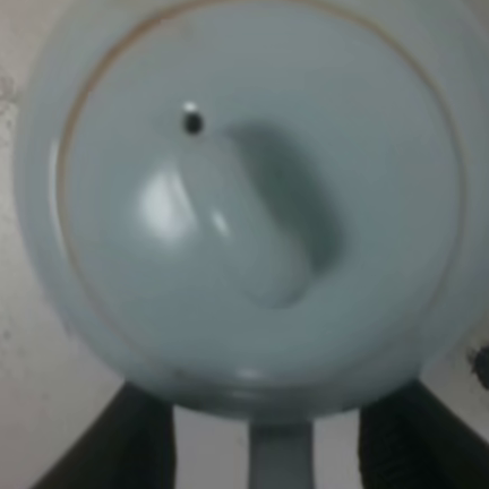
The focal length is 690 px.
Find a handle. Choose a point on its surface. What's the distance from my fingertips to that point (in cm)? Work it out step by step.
Where the fingertips would meet: at (250, 392), depth ~ 12.0 cm
Handle: at (269, 264), depth ~ 7.4 cm
Forward = object depth - fingertip depth = 7.4 - 12.0 = -4.6 cm
Right of the fingertips ~ 0.1 cm
Down from the fingertips ~ -2.5 cm
Straight-line distance = sqrt(forward**2 + right**2 + down**2) = sqrt((-4.6)**2 + 0.1**2 + (-2.5)**2) = 5.2 cm
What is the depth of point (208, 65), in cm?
7.9
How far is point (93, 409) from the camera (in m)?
0.170
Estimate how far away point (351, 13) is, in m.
0.082
